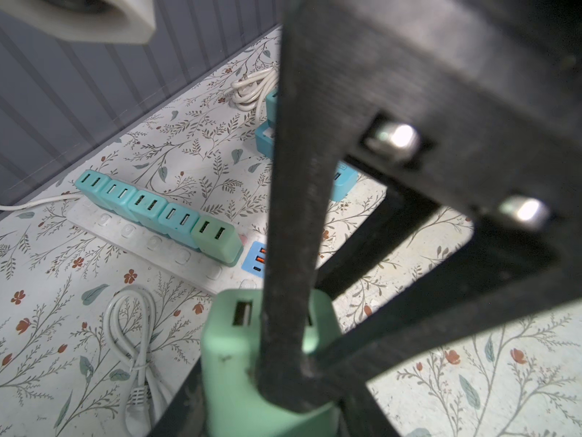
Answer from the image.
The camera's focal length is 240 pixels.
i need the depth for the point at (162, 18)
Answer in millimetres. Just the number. 420
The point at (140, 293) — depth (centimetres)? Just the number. 27.7
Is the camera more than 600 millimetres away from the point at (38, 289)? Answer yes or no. No.
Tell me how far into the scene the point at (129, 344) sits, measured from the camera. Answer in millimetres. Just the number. 246
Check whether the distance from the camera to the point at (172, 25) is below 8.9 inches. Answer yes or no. No.
